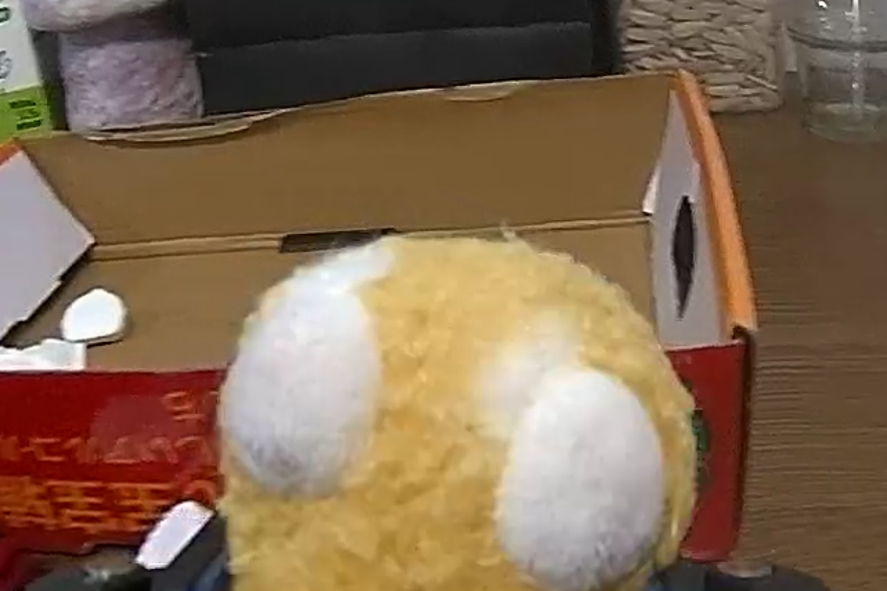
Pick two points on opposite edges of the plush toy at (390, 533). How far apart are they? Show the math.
Physical size ≈ 4.4 cm
Endpoints: (223, 513), (656, 567)
Size in the image = sqrt((656 - 223)^2 + (567 - 513)^2) = 436 px
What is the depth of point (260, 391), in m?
0.099
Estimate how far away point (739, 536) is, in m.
0.263
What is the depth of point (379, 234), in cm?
48.8
